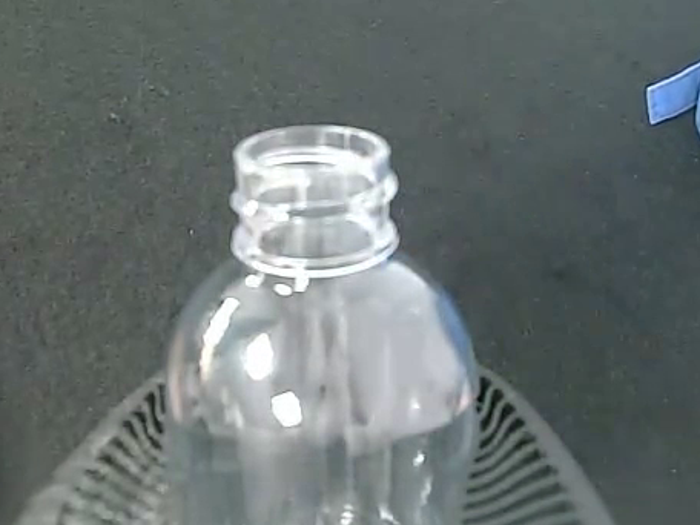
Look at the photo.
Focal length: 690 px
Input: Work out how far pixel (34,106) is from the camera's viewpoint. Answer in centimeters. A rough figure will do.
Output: 30
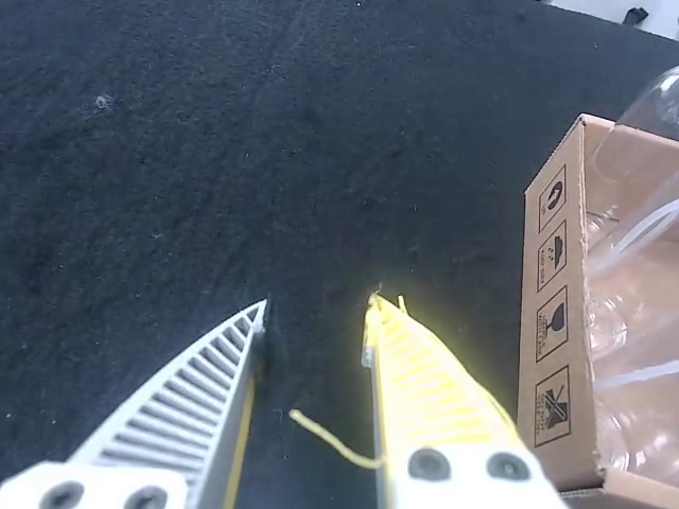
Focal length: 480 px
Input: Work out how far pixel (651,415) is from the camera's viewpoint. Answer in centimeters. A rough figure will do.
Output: 19
